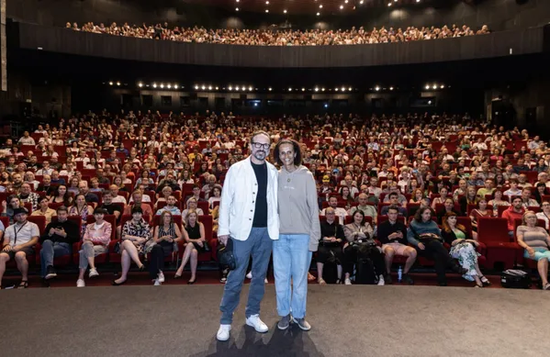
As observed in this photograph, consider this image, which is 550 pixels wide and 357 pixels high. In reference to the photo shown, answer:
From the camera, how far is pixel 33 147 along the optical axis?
10.1 m

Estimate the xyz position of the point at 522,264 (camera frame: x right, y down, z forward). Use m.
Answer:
(3.20, 1.12, 5.00)

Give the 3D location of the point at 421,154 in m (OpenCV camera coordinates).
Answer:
(3.87, -0.63, 10.19)

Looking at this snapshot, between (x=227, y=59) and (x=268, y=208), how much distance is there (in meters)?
13.9

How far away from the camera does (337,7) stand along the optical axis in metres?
20.7

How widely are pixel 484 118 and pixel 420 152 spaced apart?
967 cm

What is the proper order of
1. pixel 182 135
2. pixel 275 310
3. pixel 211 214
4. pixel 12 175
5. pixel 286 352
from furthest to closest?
pixel 182 135, pixel 12 175, pixel 211 214, pixel 275 310, pixel 286 352

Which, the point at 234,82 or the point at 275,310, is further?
the point at 234,82

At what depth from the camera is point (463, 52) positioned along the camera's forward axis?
550 inches

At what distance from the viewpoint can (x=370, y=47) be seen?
15.2 m

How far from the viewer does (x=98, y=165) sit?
8.93m

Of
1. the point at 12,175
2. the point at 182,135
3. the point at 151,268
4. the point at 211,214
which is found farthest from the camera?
the point at 182,135

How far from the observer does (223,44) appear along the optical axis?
1554 centimetres

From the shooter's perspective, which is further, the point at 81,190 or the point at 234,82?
the point at 234,82

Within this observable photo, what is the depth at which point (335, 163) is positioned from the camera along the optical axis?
9.36 meters

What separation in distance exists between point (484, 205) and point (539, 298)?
263 centimetres

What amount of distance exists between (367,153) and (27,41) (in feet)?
37.4

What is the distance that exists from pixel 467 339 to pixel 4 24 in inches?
196

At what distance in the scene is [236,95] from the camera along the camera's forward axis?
20639mm

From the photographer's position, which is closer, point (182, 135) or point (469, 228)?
point (469, 228)

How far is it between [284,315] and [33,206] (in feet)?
16.4

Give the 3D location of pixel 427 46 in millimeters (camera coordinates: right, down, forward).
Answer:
(5722, -4962, 14507)

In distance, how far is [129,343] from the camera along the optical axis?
262 cm
